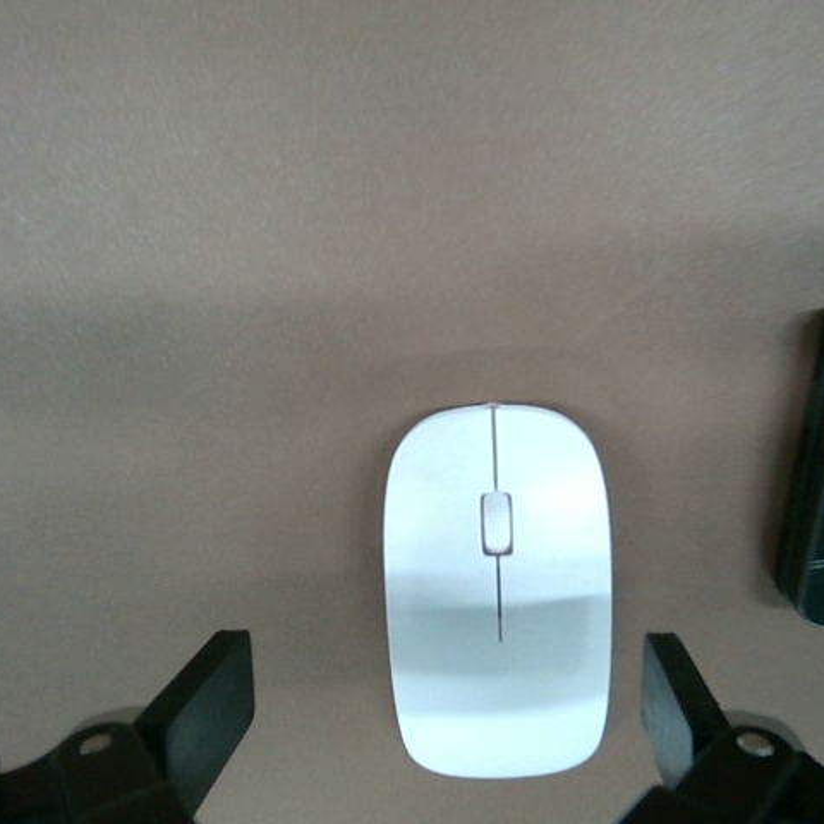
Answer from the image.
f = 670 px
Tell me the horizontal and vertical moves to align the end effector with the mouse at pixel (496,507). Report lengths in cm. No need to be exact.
1 cm to the right, 4 cm up
